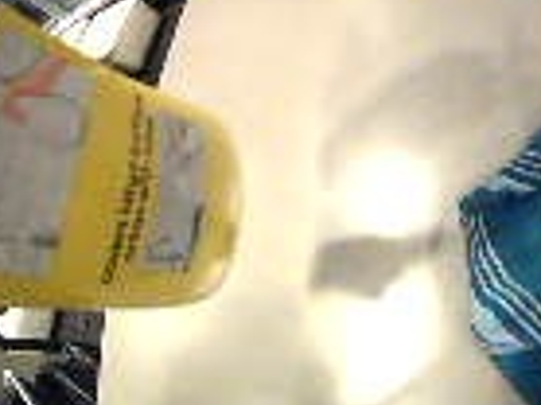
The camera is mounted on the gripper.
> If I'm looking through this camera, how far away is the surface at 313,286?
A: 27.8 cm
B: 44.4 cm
A
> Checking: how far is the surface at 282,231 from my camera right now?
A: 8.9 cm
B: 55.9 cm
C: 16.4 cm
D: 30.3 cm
D
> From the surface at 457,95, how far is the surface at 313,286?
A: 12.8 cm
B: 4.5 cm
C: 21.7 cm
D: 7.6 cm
C
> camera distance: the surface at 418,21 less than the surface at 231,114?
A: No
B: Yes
B
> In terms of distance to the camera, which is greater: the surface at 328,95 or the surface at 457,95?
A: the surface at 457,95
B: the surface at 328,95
B
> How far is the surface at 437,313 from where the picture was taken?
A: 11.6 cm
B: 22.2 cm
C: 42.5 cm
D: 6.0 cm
B
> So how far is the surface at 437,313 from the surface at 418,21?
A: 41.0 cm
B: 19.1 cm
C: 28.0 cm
C
